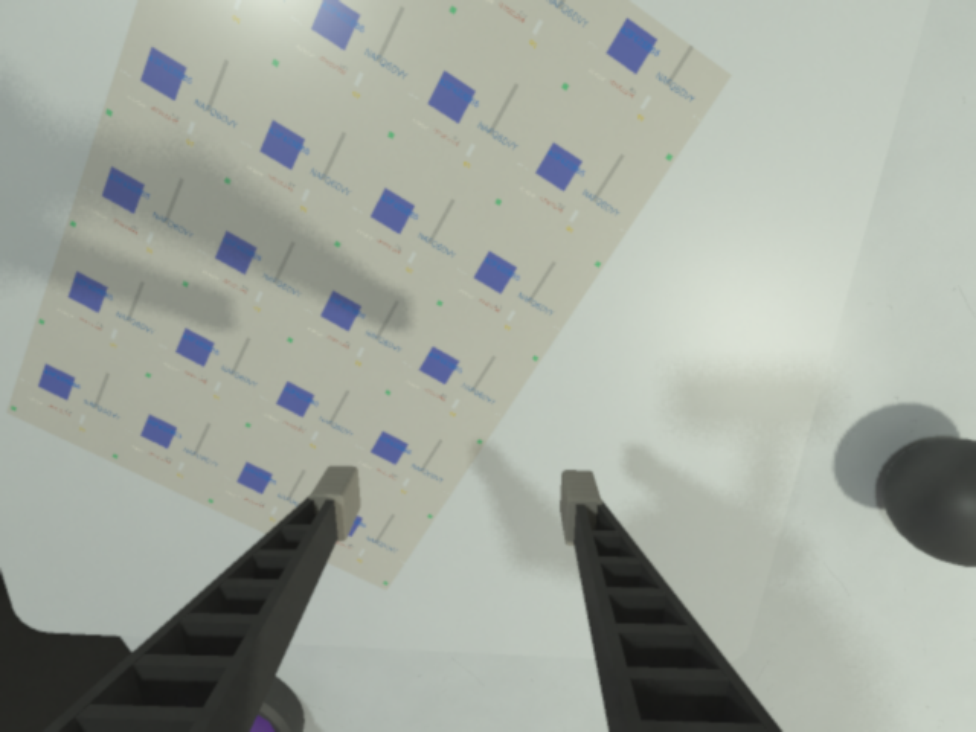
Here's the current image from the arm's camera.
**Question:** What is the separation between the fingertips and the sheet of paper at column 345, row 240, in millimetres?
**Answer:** 129

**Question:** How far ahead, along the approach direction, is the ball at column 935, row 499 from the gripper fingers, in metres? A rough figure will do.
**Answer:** 0.06

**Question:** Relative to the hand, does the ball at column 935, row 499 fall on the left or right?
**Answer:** right

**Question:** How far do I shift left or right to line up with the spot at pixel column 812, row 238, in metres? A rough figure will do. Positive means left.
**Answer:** -0.15

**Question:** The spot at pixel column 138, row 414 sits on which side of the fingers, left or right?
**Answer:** left

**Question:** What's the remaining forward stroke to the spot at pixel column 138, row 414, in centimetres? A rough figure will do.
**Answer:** 10

